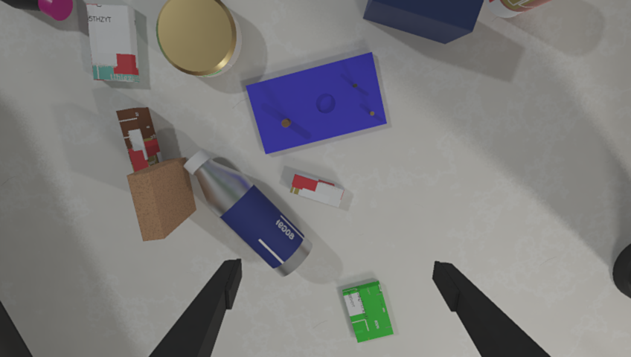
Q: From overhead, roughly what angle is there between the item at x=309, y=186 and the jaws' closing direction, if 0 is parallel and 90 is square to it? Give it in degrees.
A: 17°.
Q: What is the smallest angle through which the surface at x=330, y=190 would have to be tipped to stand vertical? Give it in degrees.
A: 89°.
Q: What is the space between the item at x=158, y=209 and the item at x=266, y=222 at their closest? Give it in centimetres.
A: 0.8 centimeters.
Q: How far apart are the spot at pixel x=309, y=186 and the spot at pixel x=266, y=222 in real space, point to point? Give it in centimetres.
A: 6.7 centimeters.
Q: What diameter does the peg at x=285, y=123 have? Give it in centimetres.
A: 0.9 centimeters.
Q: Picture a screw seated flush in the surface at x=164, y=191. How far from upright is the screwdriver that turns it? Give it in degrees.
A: 90°.
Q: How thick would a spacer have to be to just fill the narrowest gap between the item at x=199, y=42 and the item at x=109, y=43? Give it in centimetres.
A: 3.6 centimeters.
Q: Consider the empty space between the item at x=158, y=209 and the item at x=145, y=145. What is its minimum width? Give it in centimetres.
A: 0.6 centimeters.
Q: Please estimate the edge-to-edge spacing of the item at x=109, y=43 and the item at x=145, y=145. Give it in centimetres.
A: 3.0 centimeters.
